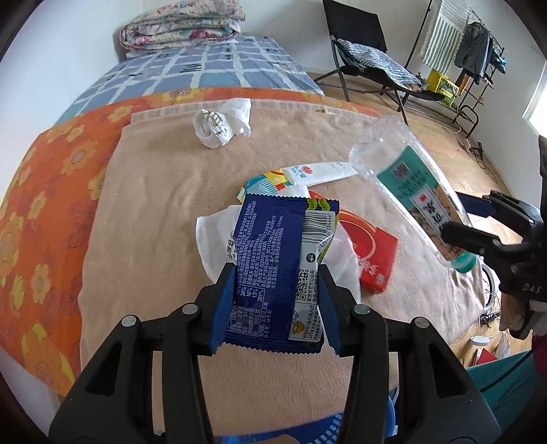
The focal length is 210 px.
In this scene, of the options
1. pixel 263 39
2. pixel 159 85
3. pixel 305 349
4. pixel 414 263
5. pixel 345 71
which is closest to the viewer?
pixel 305 349

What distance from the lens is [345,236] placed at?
0.217 meters

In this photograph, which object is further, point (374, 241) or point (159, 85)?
point (159, 85)

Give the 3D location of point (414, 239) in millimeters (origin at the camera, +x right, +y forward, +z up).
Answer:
(218, 274, -37)

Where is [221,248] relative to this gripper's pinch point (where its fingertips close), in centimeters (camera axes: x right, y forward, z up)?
(-5.6, 8.7, 0.0)

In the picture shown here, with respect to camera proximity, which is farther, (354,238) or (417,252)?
(417,252)

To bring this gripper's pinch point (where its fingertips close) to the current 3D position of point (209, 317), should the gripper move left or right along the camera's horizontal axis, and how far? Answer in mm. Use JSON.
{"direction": "left", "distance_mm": 25}

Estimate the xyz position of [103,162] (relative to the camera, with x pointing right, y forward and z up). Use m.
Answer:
(-0.306, 0.276, 0.096)

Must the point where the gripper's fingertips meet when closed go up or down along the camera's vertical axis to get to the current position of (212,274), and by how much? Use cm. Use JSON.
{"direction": "down", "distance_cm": 2.3}

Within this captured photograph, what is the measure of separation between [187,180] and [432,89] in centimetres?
219.0

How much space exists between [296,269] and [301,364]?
5.22 inches

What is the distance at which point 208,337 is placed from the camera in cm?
6.3

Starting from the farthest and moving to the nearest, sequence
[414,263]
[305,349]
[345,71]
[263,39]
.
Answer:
[263,39] > [345,71] > [414,263] > [305,349]

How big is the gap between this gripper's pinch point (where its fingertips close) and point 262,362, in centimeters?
11.1

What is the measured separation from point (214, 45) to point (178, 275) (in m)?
1.228

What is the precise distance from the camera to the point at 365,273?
0.204 m

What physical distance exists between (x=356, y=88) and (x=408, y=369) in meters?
1.931

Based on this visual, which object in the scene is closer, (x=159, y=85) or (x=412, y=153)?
(x=412, y=153)

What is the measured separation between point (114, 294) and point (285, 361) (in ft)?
0.635

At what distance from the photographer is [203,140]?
0.283m

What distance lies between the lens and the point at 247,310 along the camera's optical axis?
10.4 centimetres

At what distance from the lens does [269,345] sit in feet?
0.326

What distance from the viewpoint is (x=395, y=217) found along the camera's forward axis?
288 mm

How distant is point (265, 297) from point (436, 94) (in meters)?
1.421

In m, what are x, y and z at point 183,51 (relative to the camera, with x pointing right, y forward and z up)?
(-0.473, 0.772, 0.857)

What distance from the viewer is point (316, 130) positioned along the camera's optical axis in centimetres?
36.7

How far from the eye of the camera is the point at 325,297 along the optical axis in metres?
0.092
